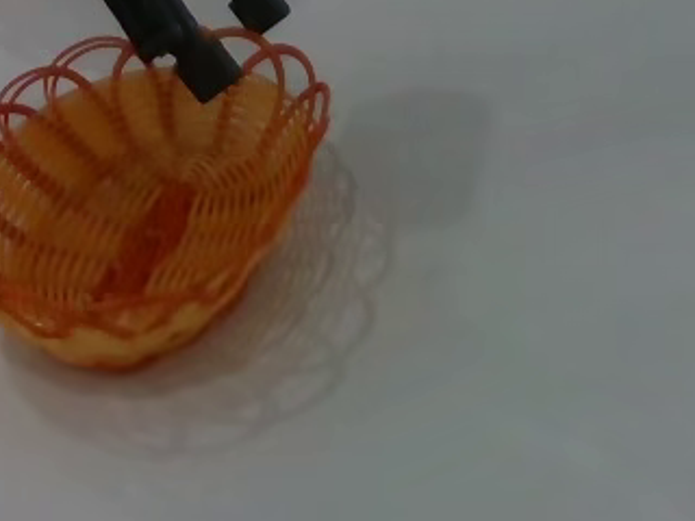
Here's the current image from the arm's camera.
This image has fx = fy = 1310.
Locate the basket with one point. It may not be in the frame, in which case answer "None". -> column 122, row 222
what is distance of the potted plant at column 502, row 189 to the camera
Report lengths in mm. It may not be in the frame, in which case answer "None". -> None
